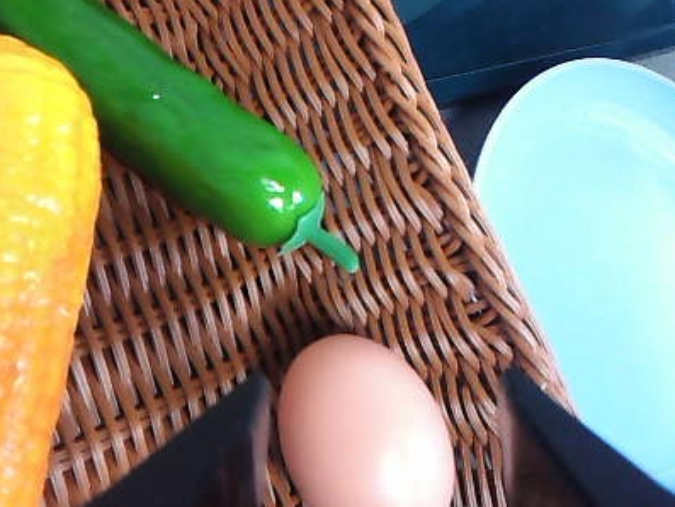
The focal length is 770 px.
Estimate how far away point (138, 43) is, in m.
0.209
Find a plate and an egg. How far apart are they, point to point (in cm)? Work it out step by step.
Plate: at (641, 228), depth: about 35.4 cm
Egg: at (363, 429), depth: about 20.1 cm
Difference across the image: about 13.0 cm
Depth difference = 35.4 - 20.1 = 15.3 cm
Straight-line distance = sqrt(difference across the image^2 + depth difference^2) = sqrt(13.0^2 + 15.3^2) = 20.1 cm
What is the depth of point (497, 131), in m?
0.293
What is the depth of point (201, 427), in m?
0.104
